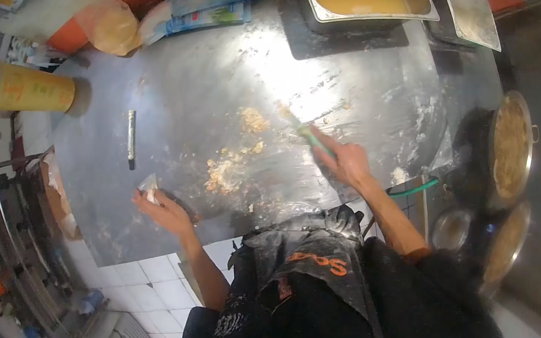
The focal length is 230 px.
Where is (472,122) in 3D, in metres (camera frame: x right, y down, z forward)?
(0.946, -0.228, 0.742)

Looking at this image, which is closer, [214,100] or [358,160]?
[358,160]

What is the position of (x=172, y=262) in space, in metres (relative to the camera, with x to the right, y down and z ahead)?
(-0.761, 0.695, 1.502)

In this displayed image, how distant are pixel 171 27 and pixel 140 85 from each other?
0.534 feet

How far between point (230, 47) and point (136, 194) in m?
0.425

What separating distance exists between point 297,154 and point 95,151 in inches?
22.31

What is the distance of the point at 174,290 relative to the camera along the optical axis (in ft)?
5.260

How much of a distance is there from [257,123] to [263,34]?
0.220 m

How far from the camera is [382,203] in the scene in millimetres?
392

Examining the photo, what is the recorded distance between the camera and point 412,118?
1.747ft

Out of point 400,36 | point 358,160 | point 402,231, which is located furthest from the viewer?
point 400,36

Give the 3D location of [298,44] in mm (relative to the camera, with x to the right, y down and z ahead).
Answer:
(60, -296, 482)

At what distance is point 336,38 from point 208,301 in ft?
2.215

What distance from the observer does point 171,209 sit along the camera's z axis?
0.489 metres

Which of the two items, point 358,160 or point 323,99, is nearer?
point 358,160

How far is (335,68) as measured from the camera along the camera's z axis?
49.9cm

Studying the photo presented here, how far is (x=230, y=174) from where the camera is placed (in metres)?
0.518

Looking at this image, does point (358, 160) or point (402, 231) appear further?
point (358, 160)

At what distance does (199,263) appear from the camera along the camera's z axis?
446 millimetres

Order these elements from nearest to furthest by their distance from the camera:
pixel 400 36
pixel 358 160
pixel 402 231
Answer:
1. pixel 402 231
2. pixel 358 160
3. pixel 400 36

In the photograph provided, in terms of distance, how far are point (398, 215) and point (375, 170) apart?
18.9cm

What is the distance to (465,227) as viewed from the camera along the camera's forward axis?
2.470 ft

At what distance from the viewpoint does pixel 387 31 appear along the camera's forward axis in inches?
19.44
